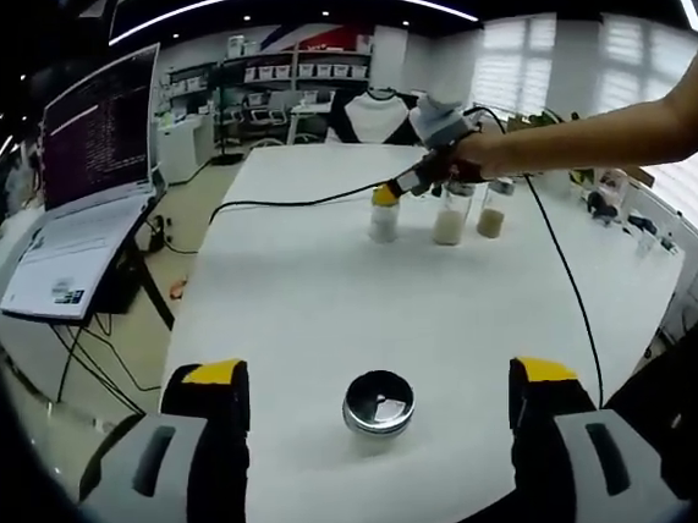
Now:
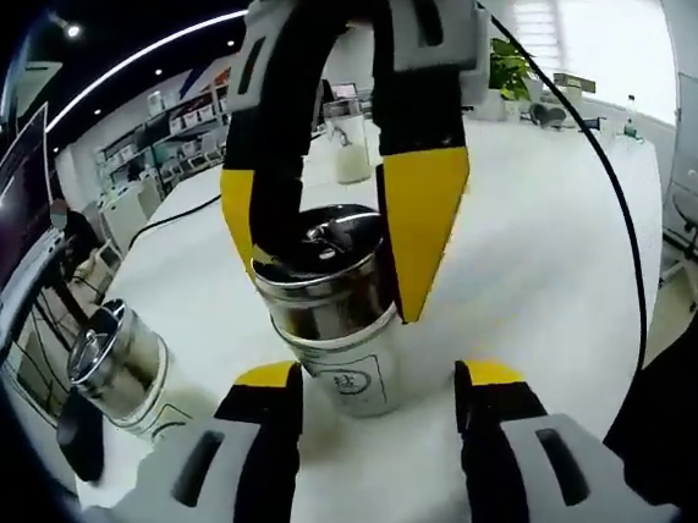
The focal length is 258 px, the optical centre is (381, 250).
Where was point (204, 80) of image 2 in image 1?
[290, 39]
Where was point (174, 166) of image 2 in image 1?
[236, 112]
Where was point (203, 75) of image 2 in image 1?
[290, 34]
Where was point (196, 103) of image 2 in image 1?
[275, 59]
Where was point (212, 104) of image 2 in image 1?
[290, 65]
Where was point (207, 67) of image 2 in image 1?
[295, 29]
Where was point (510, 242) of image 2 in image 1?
[541, 342]
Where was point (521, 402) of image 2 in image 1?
on the gripper
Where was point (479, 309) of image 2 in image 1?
hidden
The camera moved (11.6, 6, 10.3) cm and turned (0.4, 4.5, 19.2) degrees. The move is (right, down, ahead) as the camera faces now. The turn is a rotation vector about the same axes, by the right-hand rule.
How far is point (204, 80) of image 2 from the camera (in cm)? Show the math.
Same point in image 1: (290, 39)
Lens distortion: too large to triangulate
Estimated depth ≈ 315.9 cm
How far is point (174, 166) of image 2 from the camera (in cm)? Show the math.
Same point in image 1: (236, 112)
Lens distortion: too large to triangulate
Estimated depth ≈ 314.2 cm
